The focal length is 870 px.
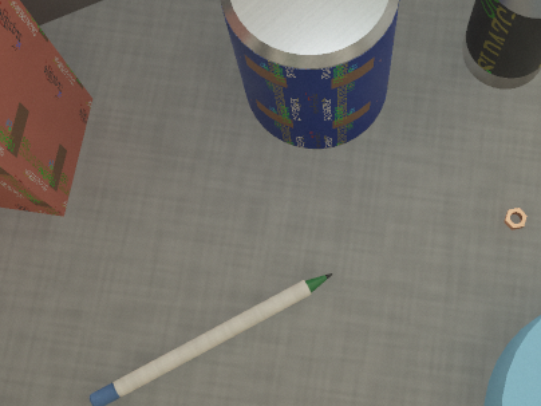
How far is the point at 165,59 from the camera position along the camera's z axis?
466 millimetres

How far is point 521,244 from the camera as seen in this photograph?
425mm

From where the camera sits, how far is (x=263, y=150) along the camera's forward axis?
0.449 metres

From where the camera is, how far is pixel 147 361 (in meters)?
0.426

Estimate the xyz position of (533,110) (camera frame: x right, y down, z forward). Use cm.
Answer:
(13.8, -4.9, 44.3)

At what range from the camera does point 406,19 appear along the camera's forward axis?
0.461 meters

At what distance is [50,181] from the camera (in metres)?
0.421

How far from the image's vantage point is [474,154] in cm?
43.9

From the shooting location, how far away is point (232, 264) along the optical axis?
43.5 centimetres

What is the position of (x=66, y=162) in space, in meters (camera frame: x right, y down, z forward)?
(-0.099, -0.020, 0.438)

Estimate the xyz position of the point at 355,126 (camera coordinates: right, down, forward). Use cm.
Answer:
(4.2, -3.8, 42.4)

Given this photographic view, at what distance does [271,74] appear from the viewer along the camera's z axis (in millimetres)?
360
